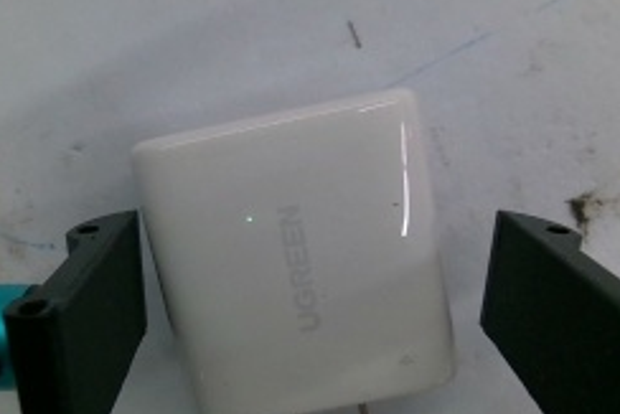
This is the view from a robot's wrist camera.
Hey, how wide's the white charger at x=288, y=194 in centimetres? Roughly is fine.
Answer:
4 centimetres.
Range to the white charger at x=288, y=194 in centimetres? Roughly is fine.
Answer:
8 centimetres.
